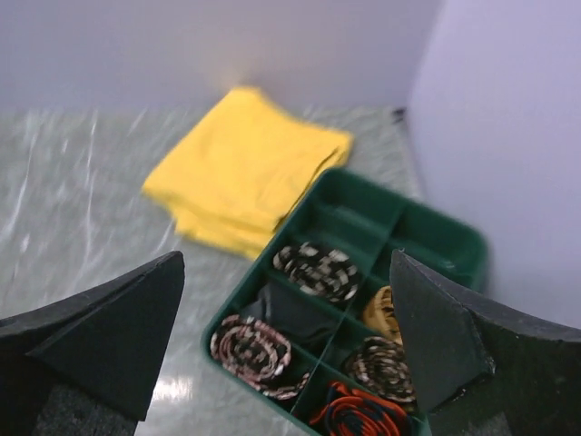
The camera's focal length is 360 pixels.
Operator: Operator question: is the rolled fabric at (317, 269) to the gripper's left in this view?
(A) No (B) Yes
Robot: A
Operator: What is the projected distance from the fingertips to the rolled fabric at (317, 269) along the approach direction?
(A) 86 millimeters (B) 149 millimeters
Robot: B
